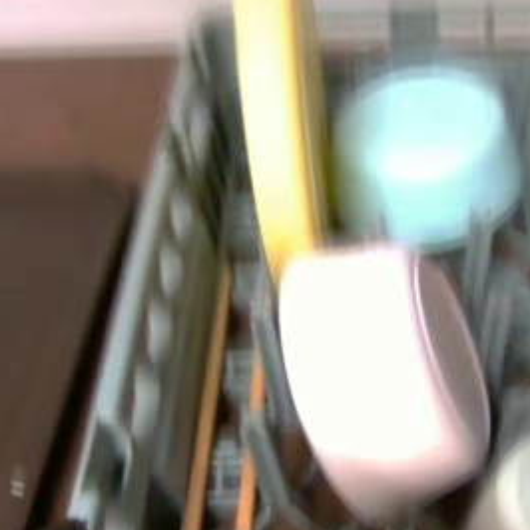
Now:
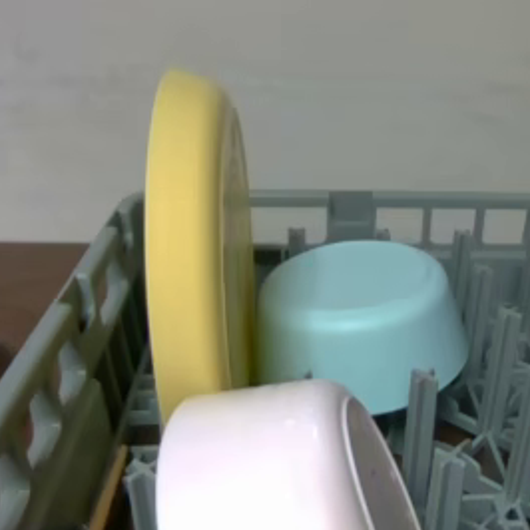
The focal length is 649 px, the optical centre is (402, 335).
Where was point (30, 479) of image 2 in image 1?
[171, 309]
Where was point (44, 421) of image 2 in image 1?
[169, 257]
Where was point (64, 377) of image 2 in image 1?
[176, 216]
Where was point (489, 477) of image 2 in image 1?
out of view
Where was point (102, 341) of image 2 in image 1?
[199, 176]
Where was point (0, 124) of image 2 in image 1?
out of view
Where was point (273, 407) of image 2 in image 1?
[362, 275]
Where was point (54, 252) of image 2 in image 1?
[124, 57]
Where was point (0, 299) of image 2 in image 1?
[88, 115]
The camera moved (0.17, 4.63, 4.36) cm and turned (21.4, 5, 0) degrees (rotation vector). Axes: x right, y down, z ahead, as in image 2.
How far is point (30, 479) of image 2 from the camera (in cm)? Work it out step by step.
In image 1: (171, 309)
Lens distortion: small
Without the rotation = (171, 309) rotated by (-21.4, -5, 0) degrees = (88, 564)
Shift in y = 564 - 479 = 85 px
Pixels from centre = 564 - 335 = 229 px
Depth = (focal length × move down - pixels from centre × move ahead) / shift = (649 × 4.63 - 229 × 4.36) / 85 = (3004.87 - 998.44) / 85 = 2006.43 / 85 = 23.6 cm
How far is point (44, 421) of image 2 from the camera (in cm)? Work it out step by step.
In image 1: (169, 257)
Lens distortion: small
Without the rotation = (169, 257) rotated by (-21.4, -5, 0) degrees = (95, 505)
Shift in y = 505 - 421 = 84 px
Pixels from centre = 505 - 335 = 170 px
Depth = (focal length × move down - pixels from centre × move ahead) / shift = (649 × 4.63 - 170 × 4.36) / 84 = (3004.87 - 741.2) / 84 = 2263.67 / 84 = 26.9 cm
